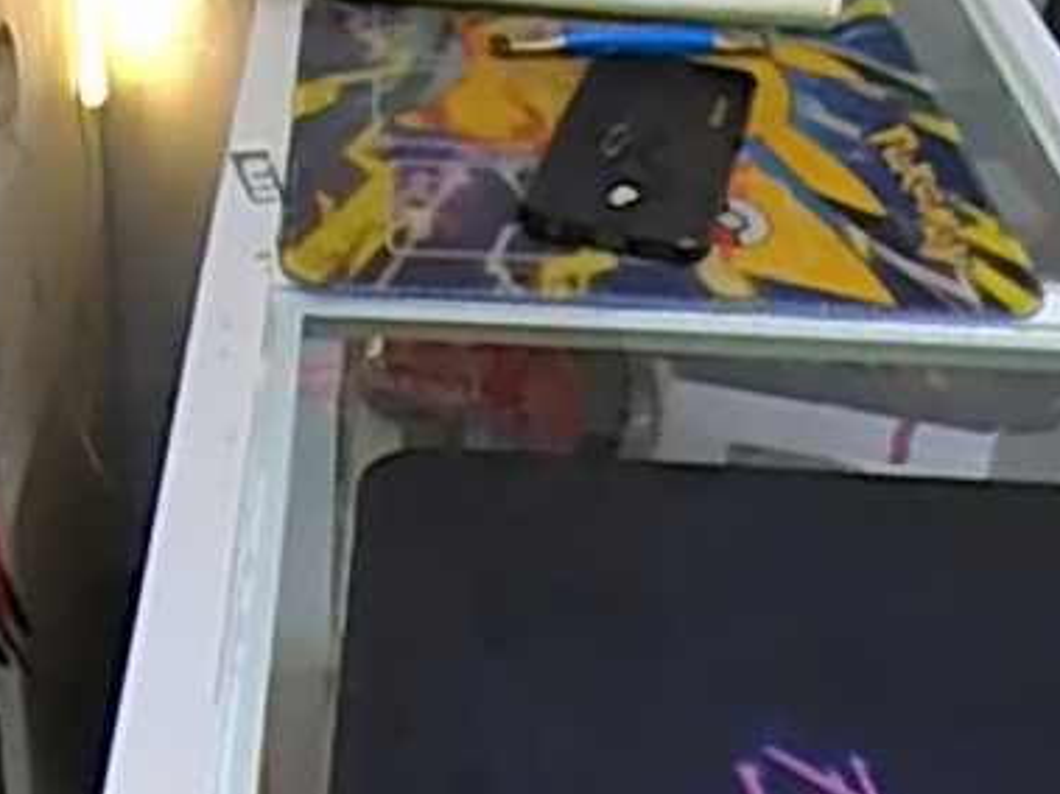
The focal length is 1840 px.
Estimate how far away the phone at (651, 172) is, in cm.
78.3
